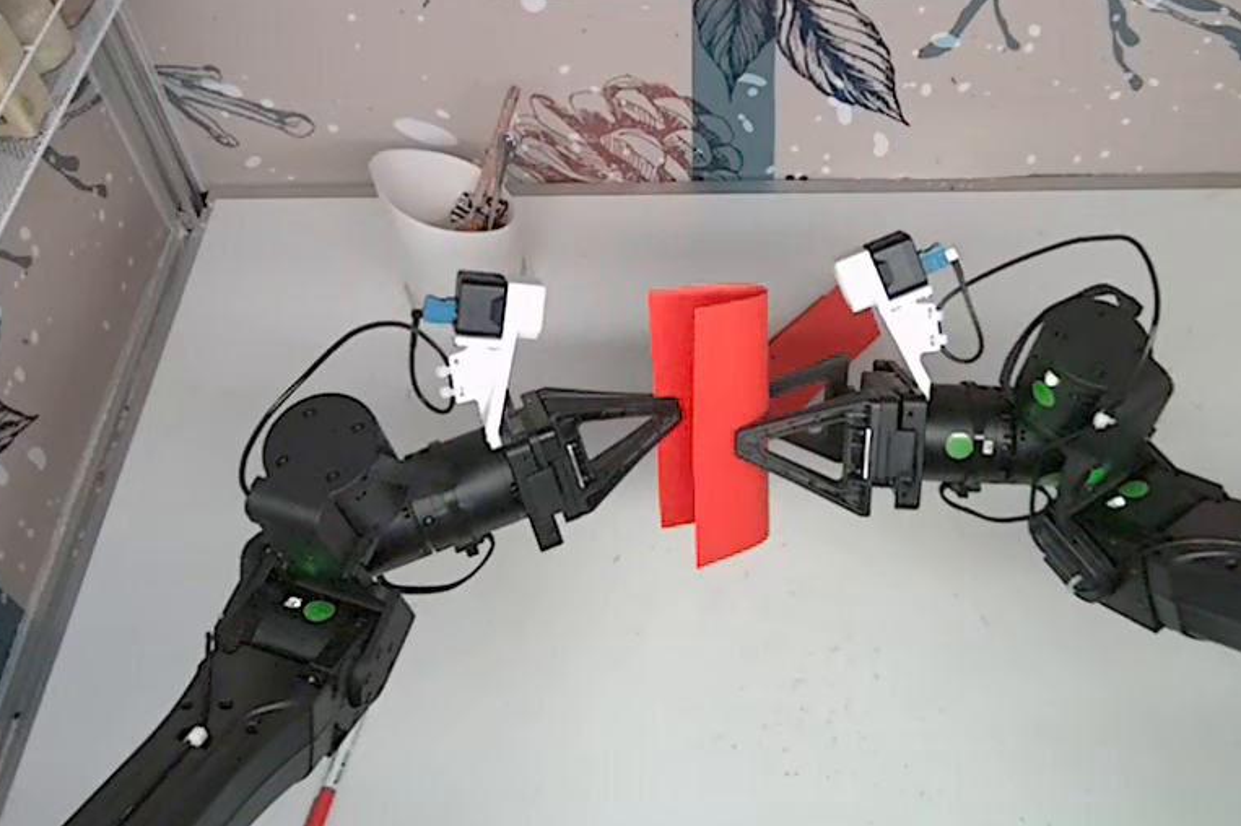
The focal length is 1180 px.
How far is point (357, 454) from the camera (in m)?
0.573
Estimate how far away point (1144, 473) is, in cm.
66.7
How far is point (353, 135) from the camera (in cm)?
123.9
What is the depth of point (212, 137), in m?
1.231
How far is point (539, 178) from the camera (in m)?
1.275
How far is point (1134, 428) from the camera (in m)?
0.606
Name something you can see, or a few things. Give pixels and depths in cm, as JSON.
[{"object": "wooden utensil in cup", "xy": [475, 210], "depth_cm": 111.1}]
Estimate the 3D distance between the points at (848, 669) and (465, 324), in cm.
45.3
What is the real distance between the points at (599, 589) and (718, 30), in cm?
54.6
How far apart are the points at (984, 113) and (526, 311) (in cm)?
74.2
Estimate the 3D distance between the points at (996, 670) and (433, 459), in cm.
50.3
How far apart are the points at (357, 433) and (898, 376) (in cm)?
30.6
